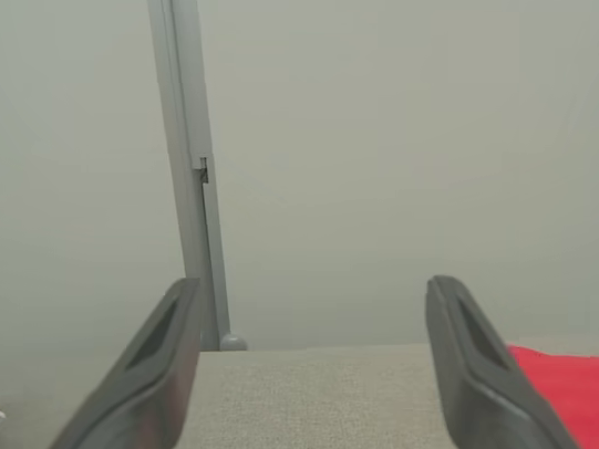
Question: The spot at (84, 6) or the spot at (179, 314), farther from camera?
Answer: the spot at (84, 6)

Question: For this image, determine the depth of the spot at (298, 282). Measure in m.
Answer: 0.795 meters

Question: Give the depth of the spot at (221, 136) relative to the camera. Measure in m.
Answer: 0.743 meters

